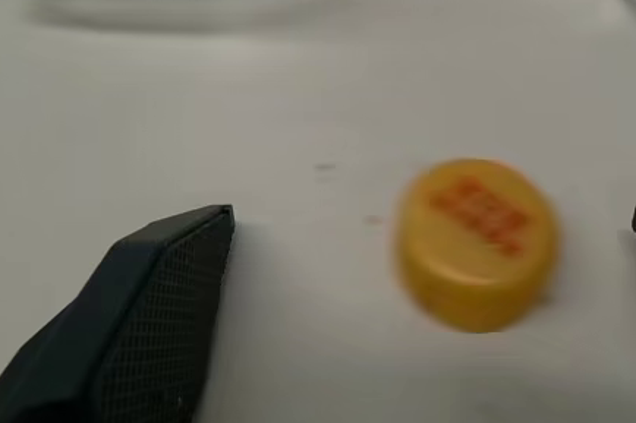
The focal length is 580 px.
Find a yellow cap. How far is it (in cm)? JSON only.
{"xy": [478, 240], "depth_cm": 9.1}
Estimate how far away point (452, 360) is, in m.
0.093
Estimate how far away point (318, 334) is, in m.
0.095
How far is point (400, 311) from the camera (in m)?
0.098
